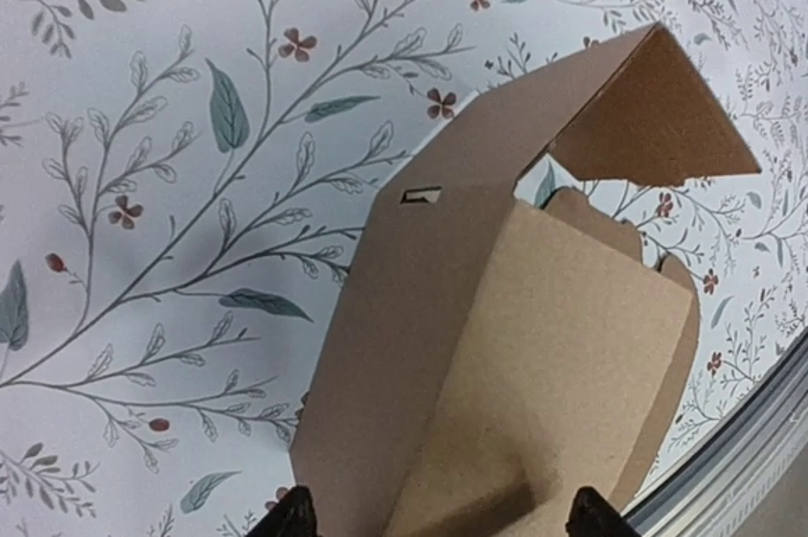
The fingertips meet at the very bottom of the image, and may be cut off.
Query: The carton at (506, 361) is on the left or the right of the end effector?
Result: Right.
Query: How far in the gripper's pointing direction does the carton lie beyond the fingertips in cm? No need to be exact.
Result: 1 centimeter.
Query: How far do you have to raise or lower the gripper, in its own frame, to point straight at the carton in cm? No need to be exact.
Result: Up: 3 centimeters.
